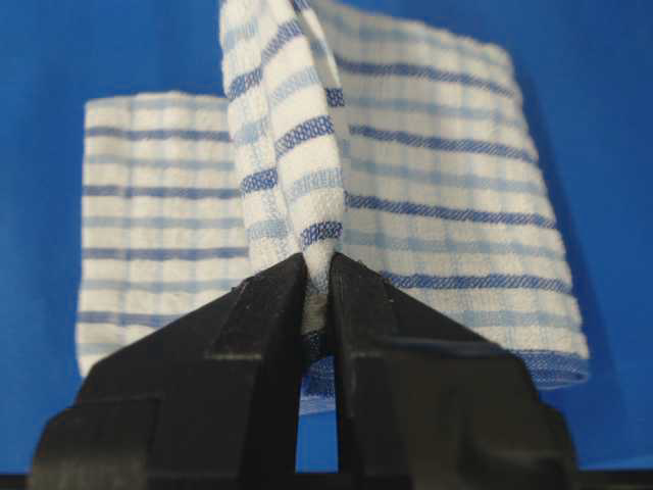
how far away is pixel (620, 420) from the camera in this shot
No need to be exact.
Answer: From the look of it, pixel (620, 420) is 0.24 m from the camera.
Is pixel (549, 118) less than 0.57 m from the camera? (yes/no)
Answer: Yes
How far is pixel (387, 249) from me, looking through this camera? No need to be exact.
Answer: From where the picture was taken, pixel (387, 249) is about 0.25 m away.
